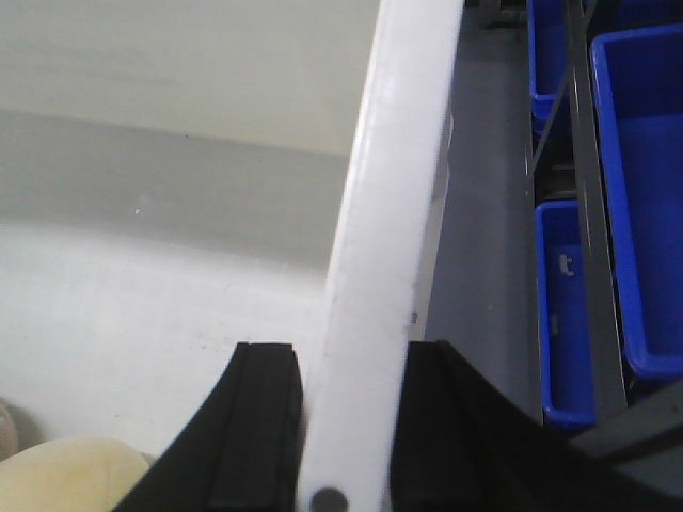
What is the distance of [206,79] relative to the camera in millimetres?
293

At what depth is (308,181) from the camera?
13.66 inches

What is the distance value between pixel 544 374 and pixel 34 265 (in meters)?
0.903

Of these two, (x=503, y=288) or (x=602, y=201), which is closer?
(x=602, y=201)

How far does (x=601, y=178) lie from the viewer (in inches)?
31.10

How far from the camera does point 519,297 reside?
4.271 ft

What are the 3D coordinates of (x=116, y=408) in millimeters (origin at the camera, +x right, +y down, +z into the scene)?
(-136, 104, 326)

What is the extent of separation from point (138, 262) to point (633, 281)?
1.757ft

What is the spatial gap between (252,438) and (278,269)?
9.23 inches

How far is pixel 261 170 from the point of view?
352mm

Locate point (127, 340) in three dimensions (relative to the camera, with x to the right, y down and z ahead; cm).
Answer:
(-13.4, 6.5, 33.4)

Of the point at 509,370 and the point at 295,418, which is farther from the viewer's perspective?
the point at 509,370

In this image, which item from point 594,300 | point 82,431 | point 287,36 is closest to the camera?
point 287,36

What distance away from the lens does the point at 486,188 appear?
4.783 feet

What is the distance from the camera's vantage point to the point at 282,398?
0.087m

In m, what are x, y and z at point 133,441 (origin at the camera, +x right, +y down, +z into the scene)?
(-0.122, 0.120, 0.315)

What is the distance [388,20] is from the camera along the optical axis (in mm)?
106

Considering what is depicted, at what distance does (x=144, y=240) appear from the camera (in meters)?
0.333

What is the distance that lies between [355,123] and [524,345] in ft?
3.517

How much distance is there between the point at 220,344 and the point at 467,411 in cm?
25.8

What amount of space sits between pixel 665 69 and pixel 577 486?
83.9 centimetres

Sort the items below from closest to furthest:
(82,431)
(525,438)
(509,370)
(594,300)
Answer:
(525,438), (82,431), (594,300), (509,370)

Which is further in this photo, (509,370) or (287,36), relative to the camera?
(509,370)
